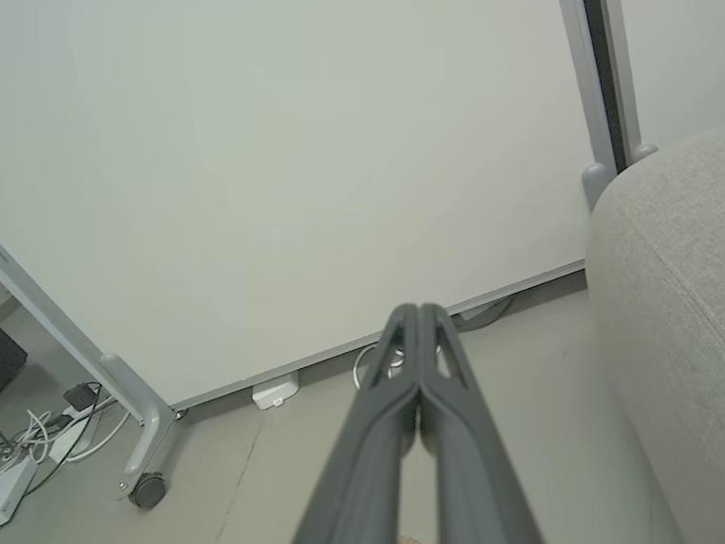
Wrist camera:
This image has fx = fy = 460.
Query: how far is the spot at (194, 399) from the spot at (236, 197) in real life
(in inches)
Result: 18.8 inches
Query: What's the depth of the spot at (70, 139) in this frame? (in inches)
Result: 29.1 inches
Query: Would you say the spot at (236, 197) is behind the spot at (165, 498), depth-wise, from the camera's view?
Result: no
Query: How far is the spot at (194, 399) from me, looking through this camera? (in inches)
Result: 39.4 inches
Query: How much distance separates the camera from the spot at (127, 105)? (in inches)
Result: 27.8 inches
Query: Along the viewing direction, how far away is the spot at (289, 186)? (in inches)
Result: 29.3 inches
